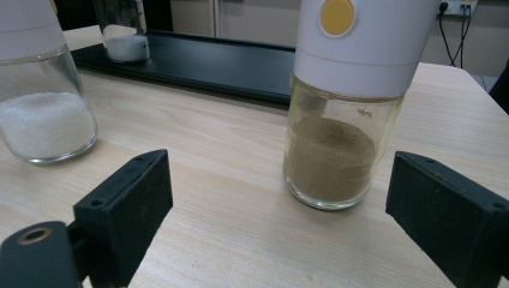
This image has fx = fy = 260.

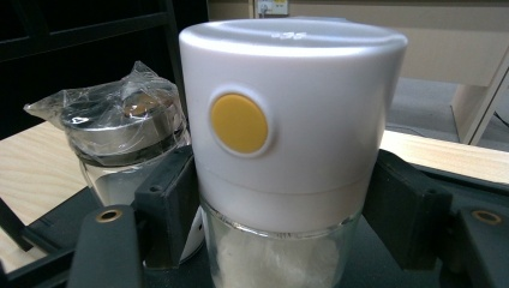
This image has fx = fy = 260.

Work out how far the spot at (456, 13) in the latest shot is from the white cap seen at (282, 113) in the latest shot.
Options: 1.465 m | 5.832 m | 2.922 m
1.465 m

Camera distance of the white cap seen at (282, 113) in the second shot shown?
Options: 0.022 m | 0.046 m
0.046 m

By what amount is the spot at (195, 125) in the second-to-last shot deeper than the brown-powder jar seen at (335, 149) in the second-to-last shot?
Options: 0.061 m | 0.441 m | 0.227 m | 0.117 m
0.117 m

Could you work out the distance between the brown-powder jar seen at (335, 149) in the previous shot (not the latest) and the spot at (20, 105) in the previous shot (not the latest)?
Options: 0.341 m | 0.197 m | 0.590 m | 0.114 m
0.197 m

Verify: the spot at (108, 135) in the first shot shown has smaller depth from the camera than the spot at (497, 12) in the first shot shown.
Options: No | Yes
Yes

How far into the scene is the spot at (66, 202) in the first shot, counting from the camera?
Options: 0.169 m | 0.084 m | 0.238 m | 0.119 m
0.169 m

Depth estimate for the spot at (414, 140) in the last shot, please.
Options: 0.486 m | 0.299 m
0.299 m

